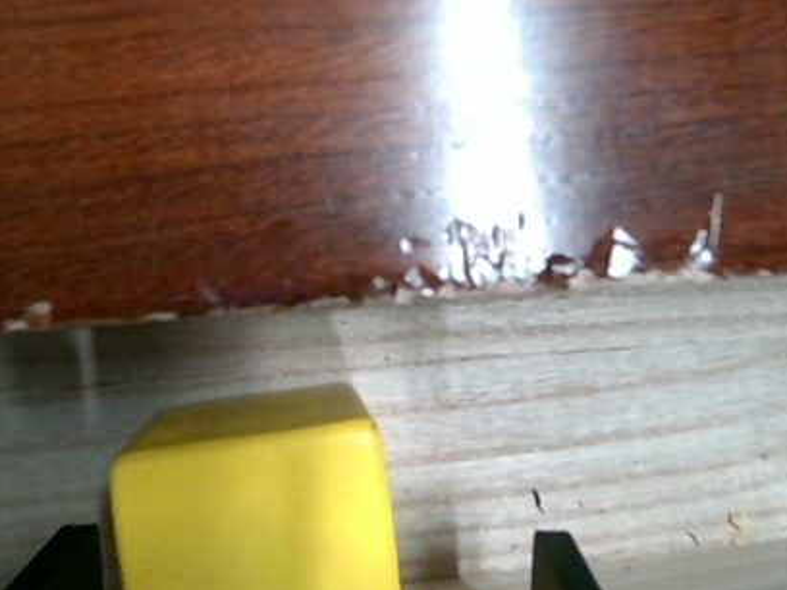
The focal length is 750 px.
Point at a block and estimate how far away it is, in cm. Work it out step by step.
Position in the image: (249, 502)
Edges: (122, 570), (392, 532)
Span in the image = √((392 - 122)² + (570 - 532)²) = 273 px
True span ≈ 5.0 cm
Distance = focal length × true span / span in the image = 750 × 5.0 / 273 = 13.7 cm
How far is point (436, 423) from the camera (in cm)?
19.2
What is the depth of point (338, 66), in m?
0.098
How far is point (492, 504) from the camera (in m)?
0.194
